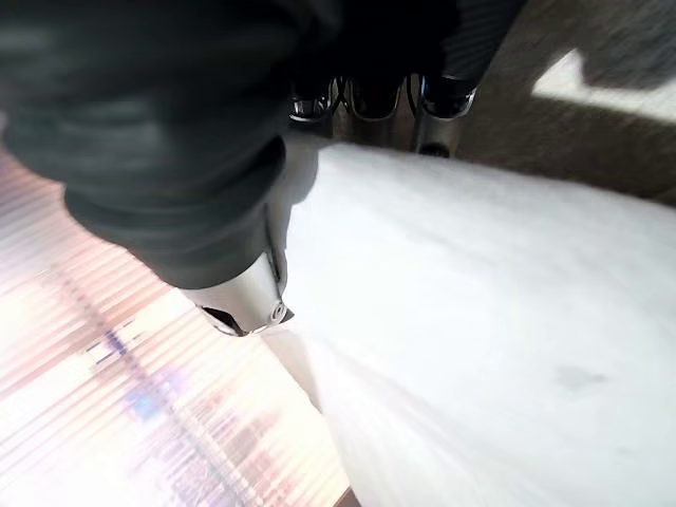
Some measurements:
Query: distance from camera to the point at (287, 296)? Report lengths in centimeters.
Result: 10.2 centimeters
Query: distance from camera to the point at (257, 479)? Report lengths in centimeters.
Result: 92.4 centimeters
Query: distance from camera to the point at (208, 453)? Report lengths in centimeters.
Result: 89.6 centimeters
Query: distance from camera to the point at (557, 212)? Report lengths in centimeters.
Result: 8.4 centimeters
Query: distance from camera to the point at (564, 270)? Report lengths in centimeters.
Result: 8.0 centimeters
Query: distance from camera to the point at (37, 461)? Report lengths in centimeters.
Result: 77.8 centimeters
